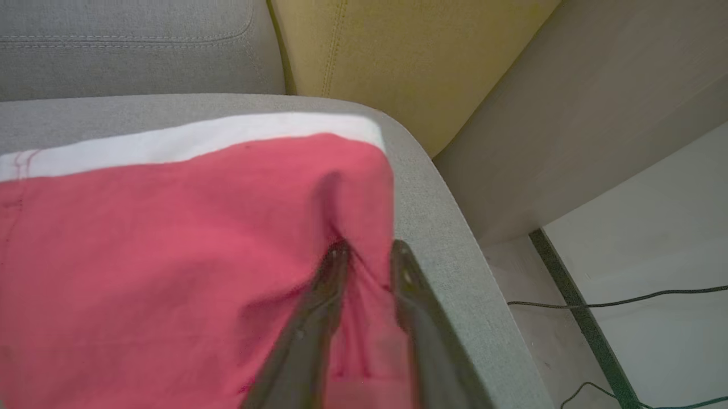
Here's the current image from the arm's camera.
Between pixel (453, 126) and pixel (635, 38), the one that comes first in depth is pixel (635, 38).
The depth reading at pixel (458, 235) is 0.233m.
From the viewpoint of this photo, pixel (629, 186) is 0.535m away.
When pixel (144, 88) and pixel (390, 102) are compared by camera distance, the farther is pixel (390, 102).
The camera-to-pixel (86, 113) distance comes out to 0.199m.
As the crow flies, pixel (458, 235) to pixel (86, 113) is 0.302m.
